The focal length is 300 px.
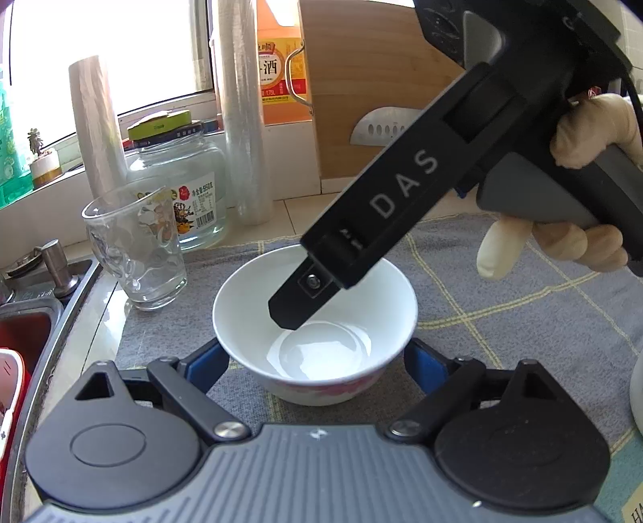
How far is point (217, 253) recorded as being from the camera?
29.7 cm

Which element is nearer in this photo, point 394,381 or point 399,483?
point 399,483

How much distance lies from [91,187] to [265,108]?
238mm

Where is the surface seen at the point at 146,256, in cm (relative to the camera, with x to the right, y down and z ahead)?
(-13.6, -0.9, 20.9)

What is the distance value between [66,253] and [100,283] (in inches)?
6.32

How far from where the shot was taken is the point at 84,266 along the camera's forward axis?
0.288 m

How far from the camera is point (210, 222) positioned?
30.9 cm

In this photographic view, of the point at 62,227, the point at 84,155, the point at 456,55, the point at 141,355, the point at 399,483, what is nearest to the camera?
the point at 399,483

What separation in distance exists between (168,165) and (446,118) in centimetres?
27.3

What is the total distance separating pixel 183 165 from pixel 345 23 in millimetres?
261

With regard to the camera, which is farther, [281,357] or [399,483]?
[281,357]

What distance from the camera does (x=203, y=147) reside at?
28.6 centimetres

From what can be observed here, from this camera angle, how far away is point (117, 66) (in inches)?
14.14

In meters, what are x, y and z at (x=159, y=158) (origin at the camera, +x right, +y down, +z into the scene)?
(-0.159, -0.109, 0.255)

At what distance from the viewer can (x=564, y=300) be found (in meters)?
0.209

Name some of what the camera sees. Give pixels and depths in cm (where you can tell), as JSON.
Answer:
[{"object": "wooden cutting board", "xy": [362, 81], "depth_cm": 29.8}, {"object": "clear glass mug", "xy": [137, 250]}, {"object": "glass jar", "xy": [181, 193]}, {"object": "grey checked mat", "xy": [502, 306], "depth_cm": 21.3}]

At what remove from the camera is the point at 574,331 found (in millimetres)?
178

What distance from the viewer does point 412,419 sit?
0.062m
